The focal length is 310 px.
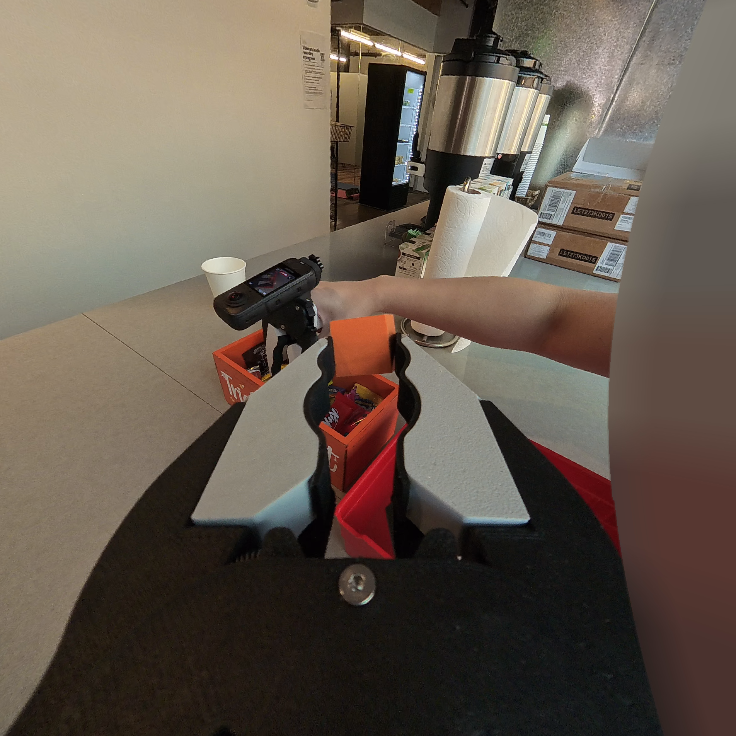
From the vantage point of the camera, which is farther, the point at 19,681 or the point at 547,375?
the point at 547,375

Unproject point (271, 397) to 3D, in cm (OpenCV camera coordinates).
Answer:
(-3.0, 0.9, 9.6)

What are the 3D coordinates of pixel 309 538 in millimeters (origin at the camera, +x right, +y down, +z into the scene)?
(-62, 183, 334)

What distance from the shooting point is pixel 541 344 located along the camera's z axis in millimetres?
418

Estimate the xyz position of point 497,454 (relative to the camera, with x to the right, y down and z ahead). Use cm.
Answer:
(3.2, 2.1, 7.7)

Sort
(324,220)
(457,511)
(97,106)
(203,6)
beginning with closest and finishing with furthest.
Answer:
(457,511) → (97,106) → (203,6) → (324,220)

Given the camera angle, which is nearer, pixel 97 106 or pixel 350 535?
pixel 350 535

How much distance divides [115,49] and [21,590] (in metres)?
2.306

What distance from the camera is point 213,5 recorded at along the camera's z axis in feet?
5.686

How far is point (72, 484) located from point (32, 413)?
173 millimetres

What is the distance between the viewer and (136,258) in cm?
195.2

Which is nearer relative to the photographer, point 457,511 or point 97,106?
point 457,511

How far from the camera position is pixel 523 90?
1.050m

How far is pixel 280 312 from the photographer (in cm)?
38.9

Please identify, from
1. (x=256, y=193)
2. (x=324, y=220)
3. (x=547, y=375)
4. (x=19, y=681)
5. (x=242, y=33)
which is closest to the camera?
(x=19, y=681)

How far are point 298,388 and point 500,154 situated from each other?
4.649 feet

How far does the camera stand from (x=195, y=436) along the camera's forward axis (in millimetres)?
458

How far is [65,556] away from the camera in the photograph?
33.0 centimetres

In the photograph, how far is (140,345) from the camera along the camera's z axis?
609 mm

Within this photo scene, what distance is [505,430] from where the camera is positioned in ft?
0.276

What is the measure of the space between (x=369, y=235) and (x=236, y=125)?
5.463ft

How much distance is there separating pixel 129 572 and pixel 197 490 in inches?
0.68

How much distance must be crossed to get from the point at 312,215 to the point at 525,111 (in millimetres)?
2324
